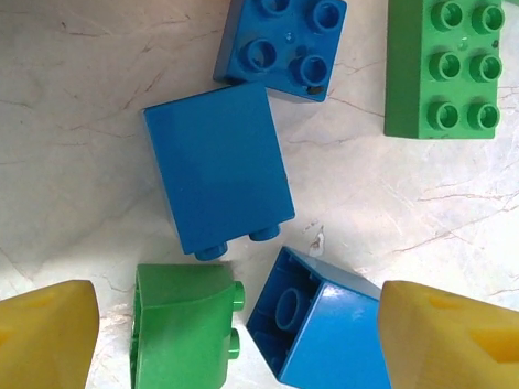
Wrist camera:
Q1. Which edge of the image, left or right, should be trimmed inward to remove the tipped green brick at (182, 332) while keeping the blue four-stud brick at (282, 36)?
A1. left

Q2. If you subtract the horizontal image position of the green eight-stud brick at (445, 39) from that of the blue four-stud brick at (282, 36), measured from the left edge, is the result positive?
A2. no

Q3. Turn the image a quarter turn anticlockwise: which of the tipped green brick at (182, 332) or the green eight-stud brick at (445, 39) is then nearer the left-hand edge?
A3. the green eight-stud brick

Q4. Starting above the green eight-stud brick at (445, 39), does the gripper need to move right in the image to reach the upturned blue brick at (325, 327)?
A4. no

